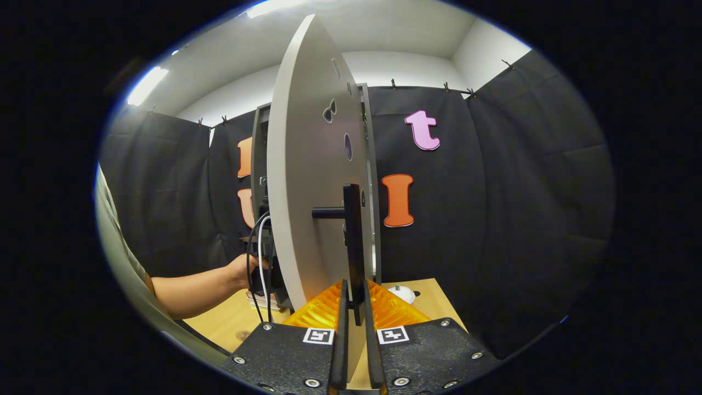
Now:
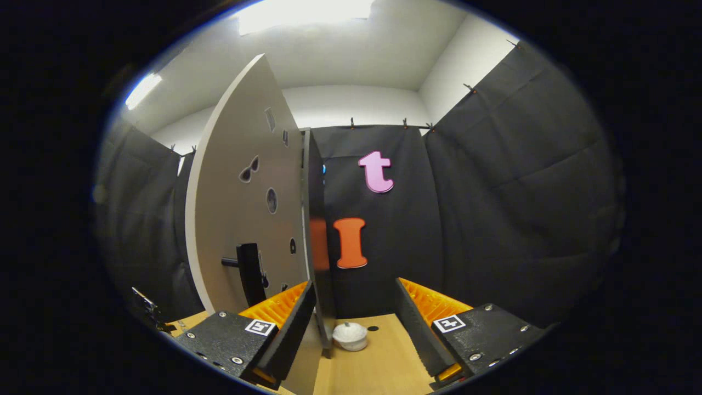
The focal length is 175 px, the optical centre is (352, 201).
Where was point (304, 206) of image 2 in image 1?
[370, 157]
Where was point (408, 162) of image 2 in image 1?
[452, 124]
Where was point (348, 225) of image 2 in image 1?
[396, 182]
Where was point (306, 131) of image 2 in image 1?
[363, 87]
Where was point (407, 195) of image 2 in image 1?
[452, 155]
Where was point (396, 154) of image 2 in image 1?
[441, 115]
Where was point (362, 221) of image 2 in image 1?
[410, 178]
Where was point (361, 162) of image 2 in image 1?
[407, 120]
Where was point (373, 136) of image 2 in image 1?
[416, 97]
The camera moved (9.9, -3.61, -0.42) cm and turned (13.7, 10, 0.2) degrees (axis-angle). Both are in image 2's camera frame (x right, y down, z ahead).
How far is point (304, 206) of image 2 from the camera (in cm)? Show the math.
In image 1: (370, 157)
Lens distortion: too large to triangulate
Estimated depth ≈ 47.1 cm
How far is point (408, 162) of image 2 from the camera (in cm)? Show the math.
In image 1: (452, 124)
Lens distortion: too large to triangulate
Estimated depth ≈ 104.8 cm
